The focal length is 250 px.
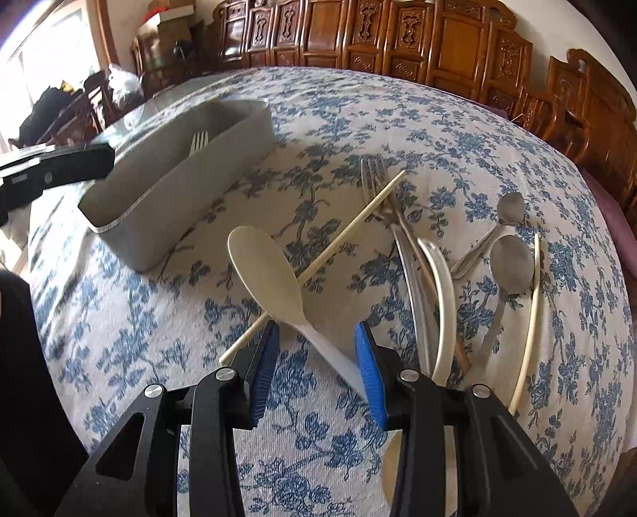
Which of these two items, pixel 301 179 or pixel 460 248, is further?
pixel 301 179

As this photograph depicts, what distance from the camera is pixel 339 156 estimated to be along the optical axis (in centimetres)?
23.2

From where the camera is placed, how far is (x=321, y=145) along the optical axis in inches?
9.64

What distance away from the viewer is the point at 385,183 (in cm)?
20.5

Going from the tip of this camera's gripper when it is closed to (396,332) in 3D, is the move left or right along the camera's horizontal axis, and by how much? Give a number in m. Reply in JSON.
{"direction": "right", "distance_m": 0.044}

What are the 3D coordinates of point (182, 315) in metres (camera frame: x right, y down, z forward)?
(-0.088, 0.031, 0.141)

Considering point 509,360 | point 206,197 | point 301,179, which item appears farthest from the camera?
point 301,179

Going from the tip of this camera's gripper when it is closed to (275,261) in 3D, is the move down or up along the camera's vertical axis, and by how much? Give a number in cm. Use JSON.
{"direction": "up", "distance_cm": 4.0}

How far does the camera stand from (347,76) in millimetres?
457

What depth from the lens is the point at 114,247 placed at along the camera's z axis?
0.132m

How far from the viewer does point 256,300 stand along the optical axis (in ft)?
0.397

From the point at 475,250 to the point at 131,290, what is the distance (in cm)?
27.1

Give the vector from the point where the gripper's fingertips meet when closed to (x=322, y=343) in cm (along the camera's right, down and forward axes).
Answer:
(0.1, 0.2, -0.6)

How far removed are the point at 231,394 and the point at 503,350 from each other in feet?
0.513

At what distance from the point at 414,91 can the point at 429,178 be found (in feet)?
1.188

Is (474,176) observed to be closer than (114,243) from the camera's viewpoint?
No

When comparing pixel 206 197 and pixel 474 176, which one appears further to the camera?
pixel 474 176

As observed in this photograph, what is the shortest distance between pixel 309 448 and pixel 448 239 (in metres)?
0.169

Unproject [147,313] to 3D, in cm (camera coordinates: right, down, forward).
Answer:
(-12.0, 3.2, 14.2)

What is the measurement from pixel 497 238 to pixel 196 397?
0.230 m

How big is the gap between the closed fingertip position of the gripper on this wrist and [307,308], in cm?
2.0

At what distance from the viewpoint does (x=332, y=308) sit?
143mm

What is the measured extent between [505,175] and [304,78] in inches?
19.07

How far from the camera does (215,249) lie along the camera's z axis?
0.171 m

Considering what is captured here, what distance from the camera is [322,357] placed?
0.127 metres

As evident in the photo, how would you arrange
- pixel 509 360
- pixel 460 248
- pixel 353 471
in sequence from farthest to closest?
pixel 460 248, pixel 509 360, pixel 353 471

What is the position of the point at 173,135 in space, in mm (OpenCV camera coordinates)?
(-172, -160, 226)
